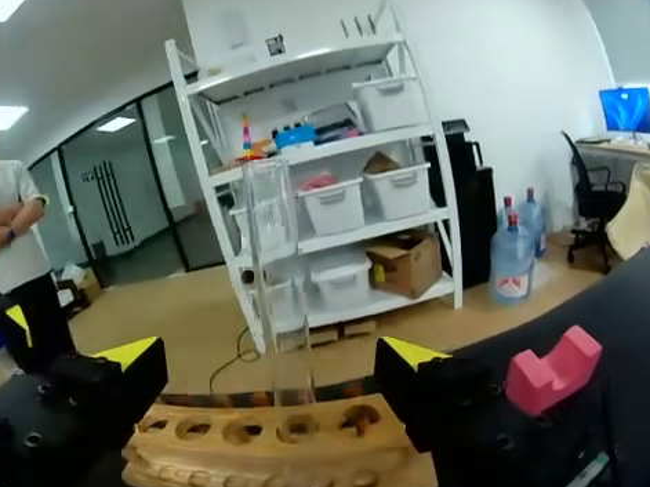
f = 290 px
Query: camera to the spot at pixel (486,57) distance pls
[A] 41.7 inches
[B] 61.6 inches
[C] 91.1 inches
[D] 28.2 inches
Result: [B]
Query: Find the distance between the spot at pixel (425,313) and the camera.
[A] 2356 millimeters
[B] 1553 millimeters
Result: [B]
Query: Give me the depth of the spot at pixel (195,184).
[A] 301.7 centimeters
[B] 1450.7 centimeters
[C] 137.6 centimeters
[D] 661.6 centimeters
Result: [A]
